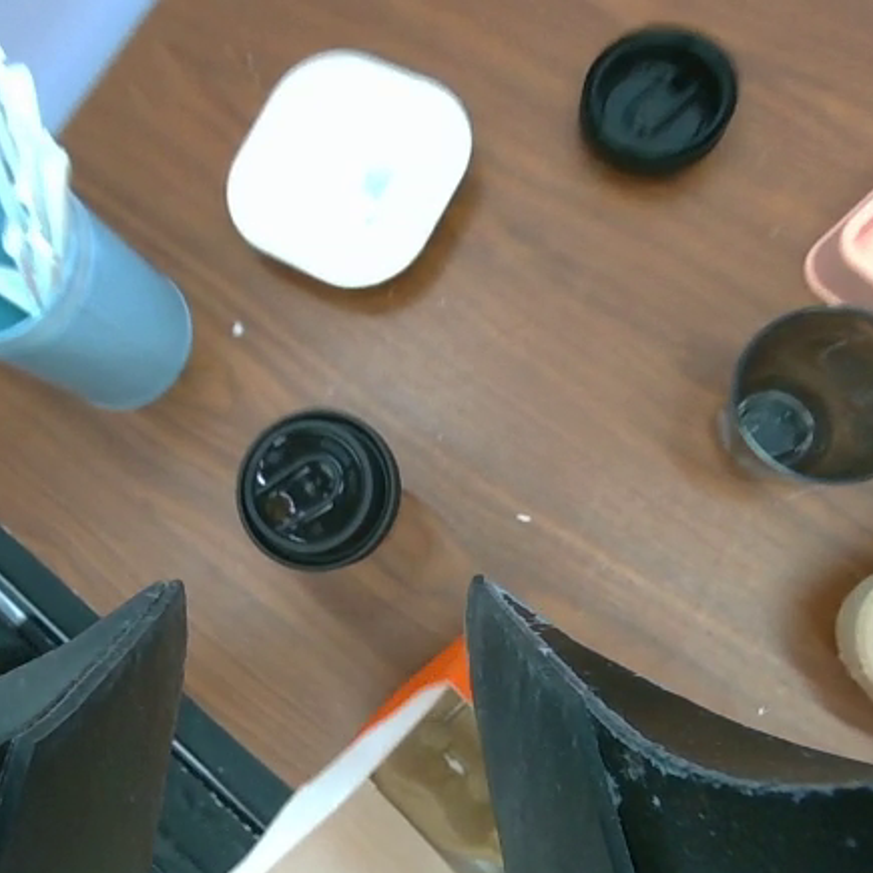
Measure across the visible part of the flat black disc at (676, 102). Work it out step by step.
Physical span ≈ 8.9 cm
Edge pixels: (580, 102), (735, 102)
Apparent span = 735 - 580 = 155 px
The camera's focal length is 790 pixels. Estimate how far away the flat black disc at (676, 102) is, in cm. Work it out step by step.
Distance from the camera = focal length * physical span / apparent span = 790 * 8.9 / 155 = 45.4 cm
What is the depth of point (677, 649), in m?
0.467
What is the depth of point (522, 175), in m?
0.521
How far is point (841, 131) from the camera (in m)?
0.479
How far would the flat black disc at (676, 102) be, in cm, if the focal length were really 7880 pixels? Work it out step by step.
Distance from the camera = focal length * physical span / apparent span = 7880 * 8.9 / 155 = 452.5 cm
